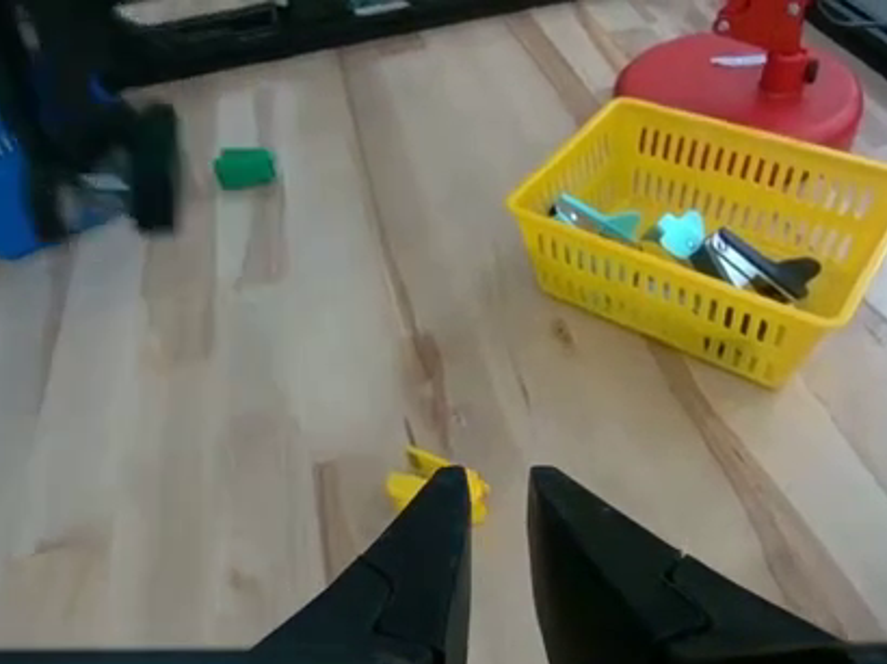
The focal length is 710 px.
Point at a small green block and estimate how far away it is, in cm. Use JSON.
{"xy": [245, 165], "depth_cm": 44.5}
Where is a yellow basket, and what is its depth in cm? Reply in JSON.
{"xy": [818, 204], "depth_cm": 33.8}
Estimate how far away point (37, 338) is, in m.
0.382
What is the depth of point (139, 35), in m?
0.554
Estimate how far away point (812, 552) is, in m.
0.261
